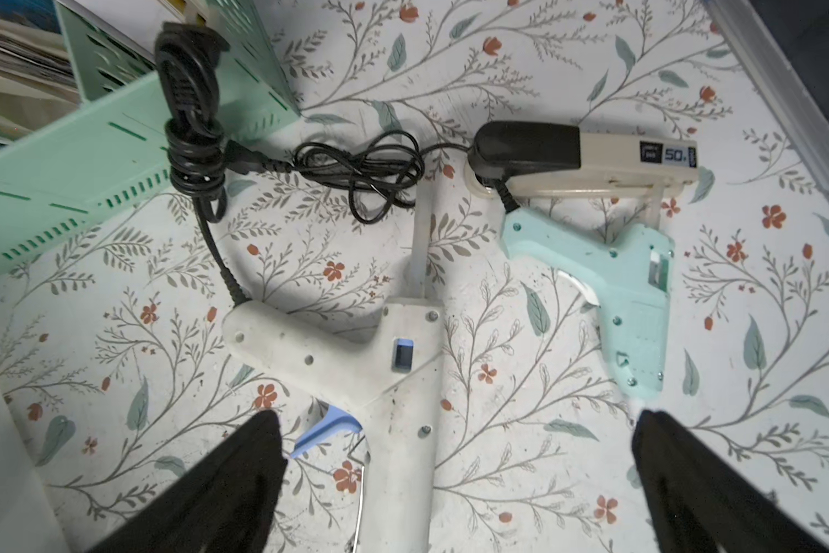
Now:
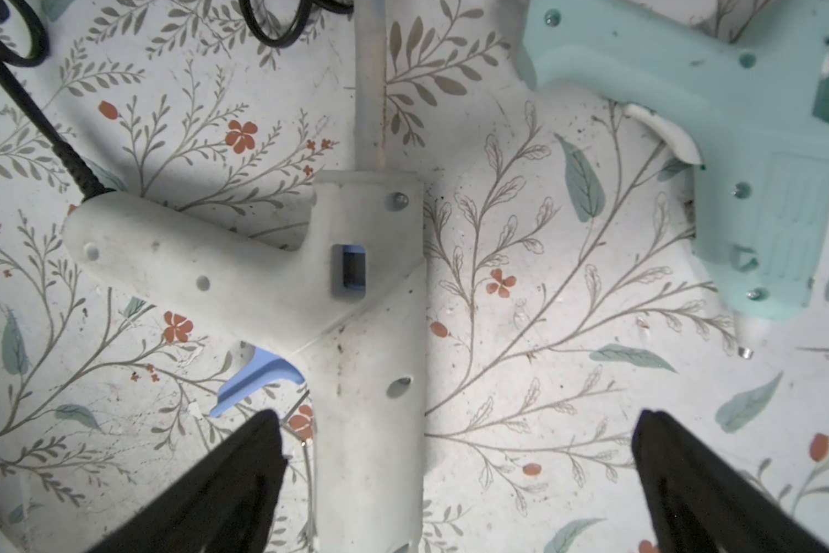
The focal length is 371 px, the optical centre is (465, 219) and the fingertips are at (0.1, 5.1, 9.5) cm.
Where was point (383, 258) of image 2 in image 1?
[422, 348]
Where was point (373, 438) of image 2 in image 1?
[407, 464]
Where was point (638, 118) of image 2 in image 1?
[564, 278]
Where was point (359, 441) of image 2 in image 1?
[398, 466]
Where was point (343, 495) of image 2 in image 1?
[384, 505]
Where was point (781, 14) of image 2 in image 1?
[628, 232]
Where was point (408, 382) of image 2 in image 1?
[429, 431]
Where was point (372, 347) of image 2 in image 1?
[412, 401]
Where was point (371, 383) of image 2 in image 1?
[409, 425]
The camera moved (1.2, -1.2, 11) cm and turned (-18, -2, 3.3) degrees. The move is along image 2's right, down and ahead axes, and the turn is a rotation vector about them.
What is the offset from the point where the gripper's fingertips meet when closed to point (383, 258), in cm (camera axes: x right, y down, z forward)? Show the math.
Same point in image 1: (422, 348)
Lens distortion: small
With the camera's turn undone = (422, 348) rotated by (18, 2, -3.3) degrees = (441, 228)
Parallax in x = 441 − 383 = 58 px
Pixels from centre = 441 − 465 = -24 px
Depth = (focal length × move right − pixels from centre × move ahead) ÷ parallax = (371 × 1.2 − (-24) × 11) ÷ 58 = (445.2 − (-264)) ÷ 58 = 709.2 ÷ 58 = 12.2 cm
Right of the camera = (x − centre x) × depth ÷ focal length = (383 − 465) × 12.2 ÷ 371 = -2.7 cm
Down from the camera = (y − centre y) × depth ÷ focal length = (258 − 219) × 12.2 ÷ 371 = 1.3 cm
Offset = (right, down, depth) − fingertips = (-2.7, 1.3, 12.2) − (0.1, 5.1, 9.5) = (-2.8, -3.8, 2.7) cm
Between the fingers? no
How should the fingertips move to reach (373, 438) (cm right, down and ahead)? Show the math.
Same point in image 1: (407, 464)
Lens distortion: small, but non-square pixels can throw off triangulation
Depth by eye ≈ 13.0 cm
Right of the camera ≈ -3.2 cm
Down from the camera ≈ 7.2 cm
Offset = (right, down, depth) − fingertips = (-3.2, 7.2, 13.0) − (0.1, 5.1, 9.5) = (-3.3, 2.1, 3.5) cm
Between the fingers? no
